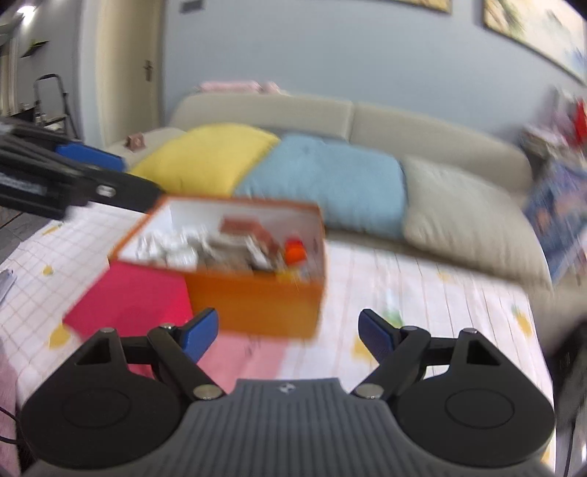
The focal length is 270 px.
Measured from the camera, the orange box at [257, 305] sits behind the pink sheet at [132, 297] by 72 mm.
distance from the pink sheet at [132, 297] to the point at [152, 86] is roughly 3192 mm
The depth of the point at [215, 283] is 316 mm.
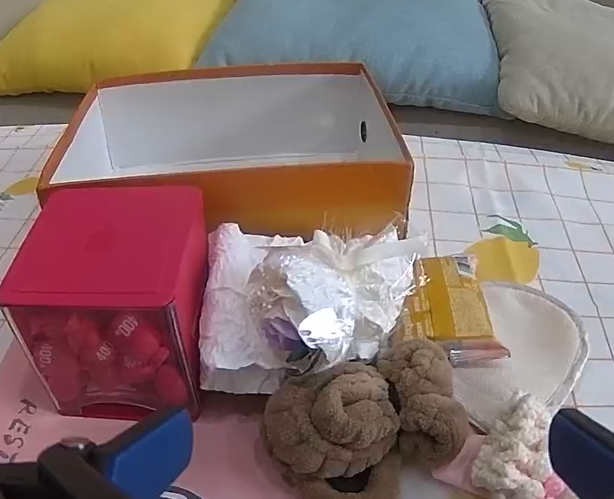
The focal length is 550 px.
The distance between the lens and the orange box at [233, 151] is 621 mm.
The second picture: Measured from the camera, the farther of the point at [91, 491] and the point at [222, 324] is the point at [222, 324].
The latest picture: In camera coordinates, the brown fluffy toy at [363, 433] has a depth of 304 mm.
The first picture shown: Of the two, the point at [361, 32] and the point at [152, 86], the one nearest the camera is the point at [361, 32].
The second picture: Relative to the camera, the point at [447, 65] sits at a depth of 685 mm.
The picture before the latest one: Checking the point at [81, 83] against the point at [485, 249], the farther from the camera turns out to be the point at [81, 83].
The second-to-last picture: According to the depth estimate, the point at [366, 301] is 449 mm from the camera.
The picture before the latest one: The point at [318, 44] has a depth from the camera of 1112 mm.
